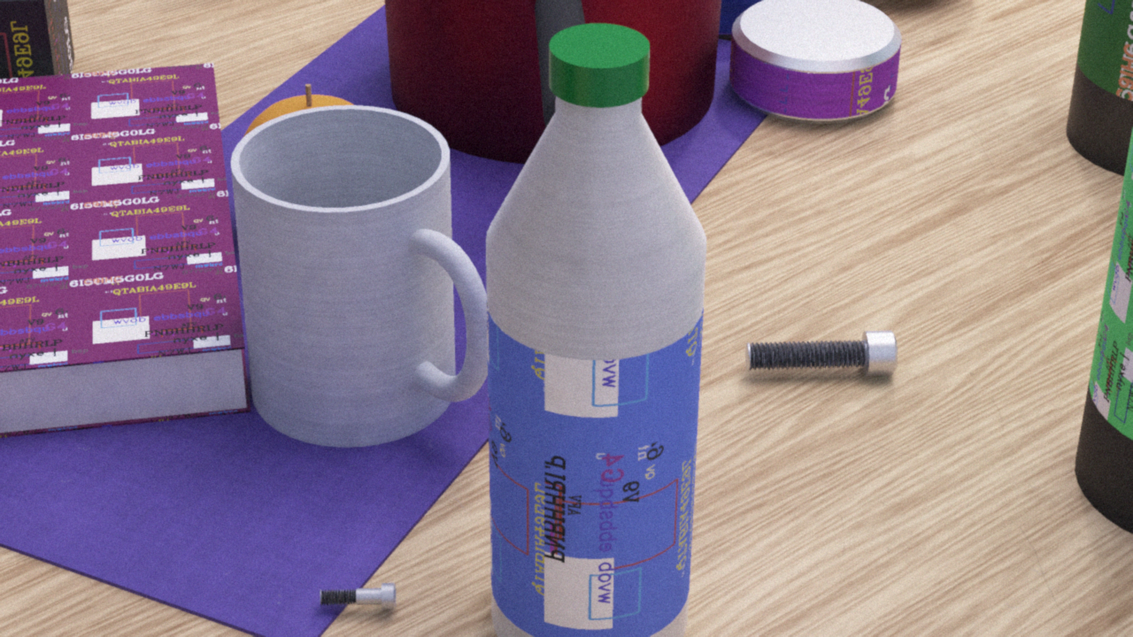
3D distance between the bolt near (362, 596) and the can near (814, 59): 0.414 m
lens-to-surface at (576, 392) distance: 0.664 m
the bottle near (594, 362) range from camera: 0.657 m
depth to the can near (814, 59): 1.043 m
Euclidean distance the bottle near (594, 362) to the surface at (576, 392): 0.013 m
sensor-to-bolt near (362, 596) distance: 0.754 m
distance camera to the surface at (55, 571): 0.777 m
